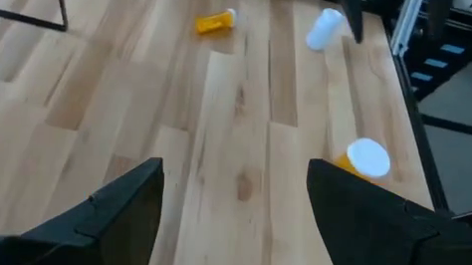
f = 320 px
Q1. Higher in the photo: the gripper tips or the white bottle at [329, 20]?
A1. The white bottle at [329, 20]

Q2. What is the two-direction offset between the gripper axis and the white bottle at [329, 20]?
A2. Right by 16.5 cm and up by 2.9 cm

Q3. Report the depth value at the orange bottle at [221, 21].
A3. 49.7 cm

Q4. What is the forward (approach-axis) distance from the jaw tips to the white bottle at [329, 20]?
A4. 41.6 cm

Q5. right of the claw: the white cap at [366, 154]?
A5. Yes

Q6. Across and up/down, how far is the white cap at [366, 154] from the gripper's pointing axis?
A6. Right by 15.7 cm and down by 10.2 cm

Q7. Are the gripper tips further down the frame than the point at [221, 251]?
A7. No

